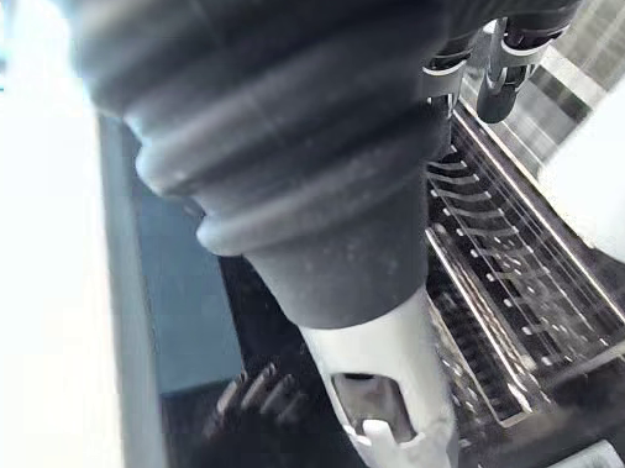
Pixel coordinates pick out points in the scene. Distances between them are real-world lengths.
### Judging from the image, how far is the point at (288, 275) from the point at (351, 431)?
approx. 3.6 centimetres

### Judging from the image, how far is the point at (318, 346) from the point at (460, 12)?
approx. 6.9 centimetres

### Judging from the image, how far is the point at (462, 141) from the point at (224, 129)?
approx. 50.2 centimetres

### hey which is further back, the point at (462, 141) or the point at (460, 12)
the point at (462, 141)

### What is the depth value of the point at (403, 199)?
approx. 6.3 centimetres

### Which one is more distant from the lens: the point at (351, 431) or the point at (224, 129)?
the point at (351, 431)

